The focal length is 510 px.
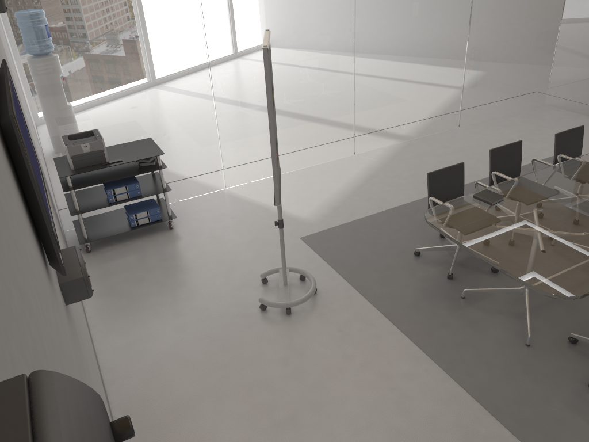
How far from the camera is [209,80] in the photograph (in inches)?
220

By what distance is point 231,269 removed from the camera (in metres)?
4.72

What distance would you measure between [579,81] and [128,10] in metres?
6.56

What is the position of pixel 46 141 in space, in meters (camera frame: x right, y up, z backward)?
(-2.46, 0.79, -5.06)

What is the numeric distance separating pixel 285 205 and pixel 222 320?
6.52ft

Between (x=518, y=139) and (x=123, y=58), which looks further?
(x=518, y=139)

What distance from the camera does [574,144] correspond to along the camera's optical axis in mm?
5223

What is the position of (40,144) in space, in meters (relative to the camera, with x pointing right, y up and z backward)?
(-2.51, 0.76, -5.05)

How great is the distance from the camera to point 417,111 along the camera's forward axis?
716 centimetres

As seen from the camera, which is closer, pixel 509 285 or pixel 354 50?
pixel 509 285

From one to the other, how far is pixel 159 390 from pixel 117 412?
0.98 ft

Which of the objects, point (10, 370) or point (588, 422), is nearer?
point (10, 370)

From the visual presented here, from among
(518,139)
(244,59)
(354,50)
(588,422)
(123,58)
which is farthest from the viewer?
(518,139)

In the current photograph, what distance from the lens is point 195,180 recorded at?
5998 mm

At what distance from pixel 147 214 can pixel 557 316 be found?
386cm

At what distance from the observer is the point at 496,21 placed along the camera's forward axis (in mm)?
7148

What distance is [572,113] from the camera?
795cm

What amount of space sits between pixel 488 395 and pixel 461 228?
116 cm

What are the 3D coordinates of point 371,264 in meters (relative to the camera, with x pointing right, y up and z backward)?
(0.70, -0.40, -4.66)

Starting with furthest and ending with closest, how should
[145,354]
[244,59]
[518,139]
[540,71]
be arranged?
[540,71]
[518,139]
[244,59]
[145,354]

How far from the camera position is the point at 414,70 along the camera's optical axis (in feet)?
22.4

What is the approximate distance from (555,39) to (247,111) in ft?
17.1

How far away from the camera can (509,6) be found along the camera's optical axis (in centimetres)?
716
